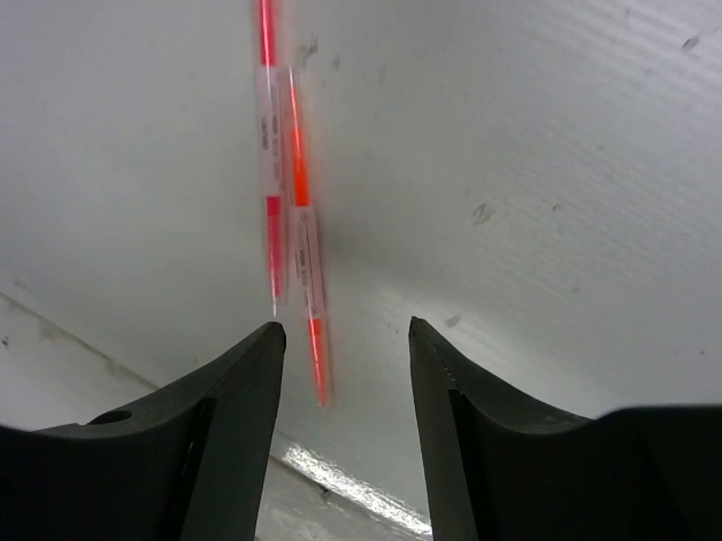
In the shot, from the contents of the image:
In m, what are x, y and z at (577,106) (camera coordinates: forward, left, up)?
(0.155, -0.074, 0.056)

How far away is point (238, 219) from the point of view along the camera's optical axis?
0.196 m

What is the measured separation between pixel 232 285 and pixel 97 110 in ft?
0.312

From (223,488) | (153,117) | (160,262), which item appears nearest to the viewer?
(223,488)

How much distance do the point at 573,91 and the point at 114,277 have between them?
0.213 m

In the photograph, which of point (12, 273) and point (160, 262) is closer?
point (160, 262)

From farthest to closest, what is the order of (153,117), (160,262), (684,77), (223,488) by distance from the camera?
(160,262) > (153,117) > (684,77) > (223,488)

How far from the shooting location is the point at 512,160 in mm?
164

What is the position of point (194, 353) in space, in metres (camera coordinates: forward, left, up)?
(0.222, 0.082, -0.041)

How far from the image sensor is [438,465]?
0.094m

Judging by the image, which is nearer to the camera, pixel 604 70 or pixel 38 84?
pixel 604 70

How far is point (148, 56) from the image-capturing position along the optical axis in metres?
0.183

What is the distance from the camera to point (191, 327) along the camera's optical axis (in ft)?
0.716

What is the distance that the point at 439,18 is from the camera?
0.512 ft

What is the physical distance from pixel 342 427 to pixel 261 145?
0.134 m

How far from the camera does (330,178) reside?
0.595 feet

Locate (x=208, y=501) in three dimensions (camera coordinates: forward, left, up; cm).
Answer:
(7.7, 2.6, -3.9)

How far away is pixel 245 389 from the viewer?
0.099 m

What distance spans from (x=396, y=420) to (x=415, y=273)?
0.236ft

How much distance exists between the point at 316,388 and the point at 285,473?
56 mm

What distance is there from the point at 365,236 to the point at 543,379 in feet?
0.310

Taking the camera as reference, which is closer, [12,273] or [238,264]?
[238,264]

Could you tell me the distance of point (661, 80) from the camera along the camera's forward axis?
147 mm
